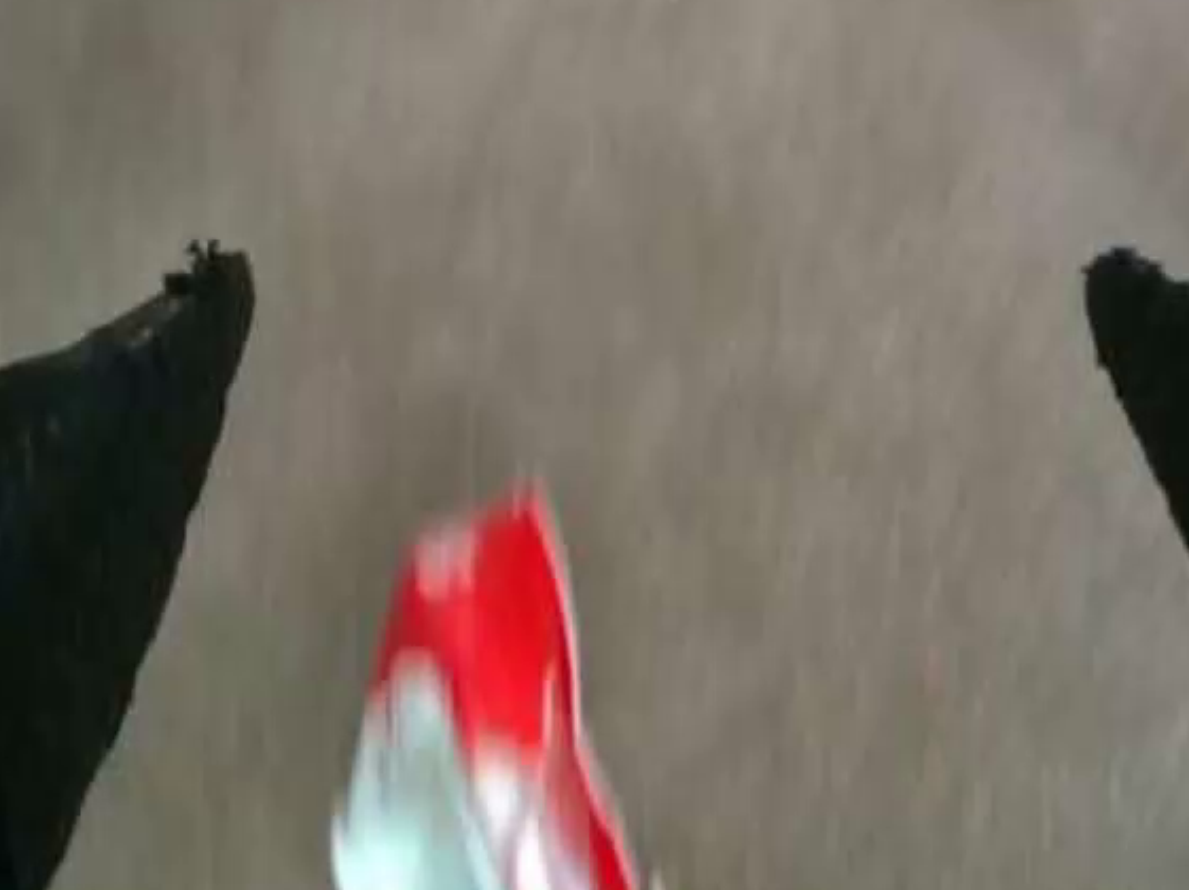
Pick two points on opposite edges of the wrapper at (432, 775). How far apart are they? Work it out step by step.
Real span ≈ 7.5 cm
Edges: (338, 804), (586, 729)
Span in the image = sqrt((586 - 338)^2 + (804 - 729)^2) = 259 px
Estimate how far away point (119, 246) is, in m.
0.340
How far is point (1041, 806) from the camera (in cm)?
35.4
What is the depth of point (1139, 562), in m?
0.394
